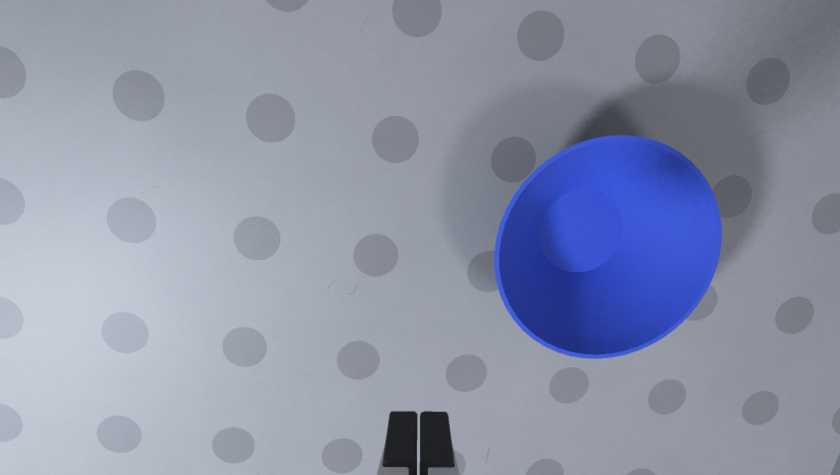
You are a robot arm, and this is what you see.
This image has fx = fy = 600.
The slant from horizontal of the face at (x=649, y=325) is 57°.
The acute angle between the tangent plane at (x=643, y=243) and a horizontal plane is 48°.
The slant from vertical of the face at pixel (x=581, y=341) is 33°.
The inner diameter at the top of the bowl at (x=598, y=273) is 91 millimetres.
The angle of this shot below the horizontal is 73°.
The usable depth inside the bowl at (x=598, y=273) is 33 millimetres.
